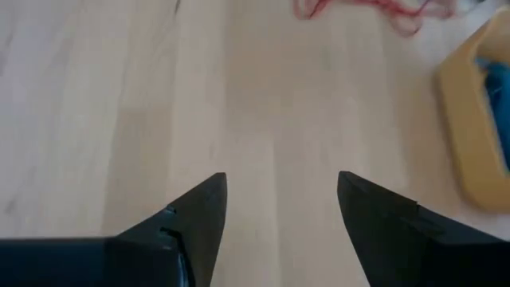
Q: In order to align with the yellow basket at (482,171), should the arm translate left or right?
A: right
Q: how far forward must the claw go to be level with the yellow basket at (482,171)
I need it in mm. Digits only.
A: 125
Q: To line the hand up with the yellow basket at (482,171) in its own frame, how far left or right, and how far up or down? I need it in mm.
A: right 208; down 57
